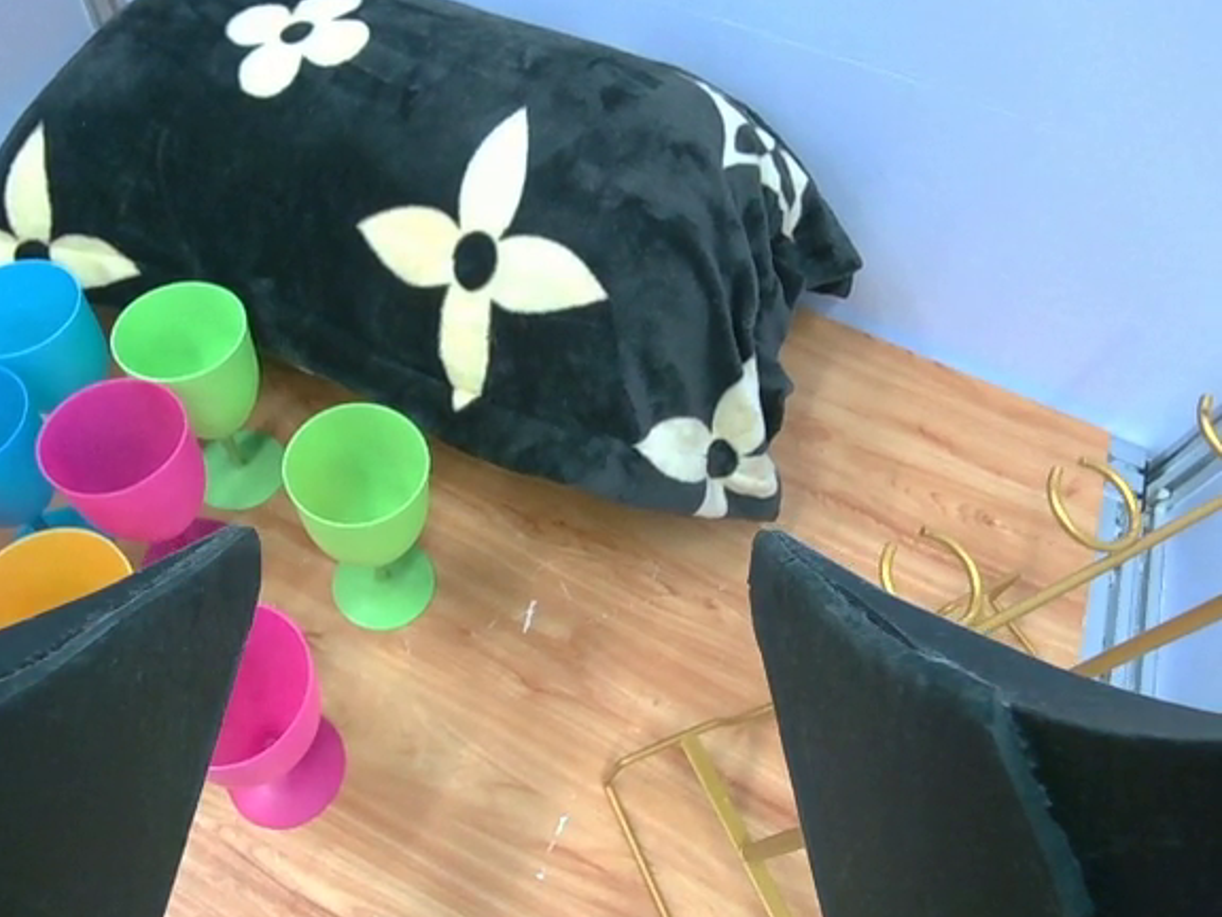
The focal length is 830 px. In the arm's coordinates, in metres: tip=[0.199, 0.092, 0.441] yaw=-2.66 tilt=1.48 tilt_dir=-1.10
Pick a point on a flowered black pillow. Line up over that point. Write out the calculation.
Flowered black pillow: at (516, 230)
Where the gripper would land: (478, 882)
Offset right in the picture ≈ 0.009 m
Offset up in the picture ≈ 0.327 m
Picture right, in the arm's axes = (cos(yaw), sin(yaw)) = (cos(-2.66), sin(-2.66)) = (-0.886, -0.463)
Picture up, in the arm's axes = (-sin(yaw), cos(yaw)) = (0.463, -0.886)
Move = offset right × picture right + offset up × picture up = 0.009 × (-0.886, -0.463) + 0.327 × (0.463, -0.886) = (0.143, -0.294) m
Goal = tip + move = (0.199, 0.092) + (0.143, -0.294) = (0.342, -0.202) m
Length of the move = √(0.143² + (-0.294)²) = 0.327 m
Already lined up (within 0.02 m)? 0.327 ≥ 0.02, so no
